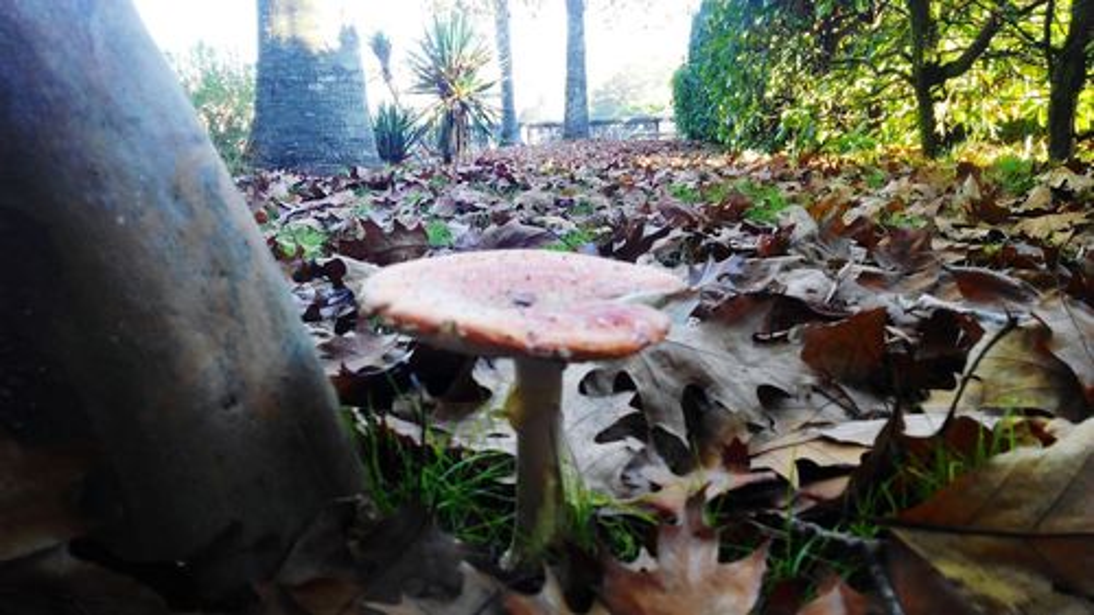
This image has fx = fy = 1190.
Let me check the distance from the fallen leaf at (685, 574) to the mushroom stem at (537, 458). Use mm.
The distance is about 77 millimeters.

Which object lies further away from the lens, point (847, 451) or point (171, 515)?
Probably point (847, 451).

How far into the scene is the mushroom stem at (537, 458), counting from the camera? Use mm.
The mushroom stem at (537, 458) sits about 493 millimeters away.

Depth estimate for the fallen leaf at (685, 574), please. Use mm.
It's 464 millimeters away.

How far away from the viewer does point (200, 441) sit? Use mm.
It's roughly 474 millimeters from the lens.

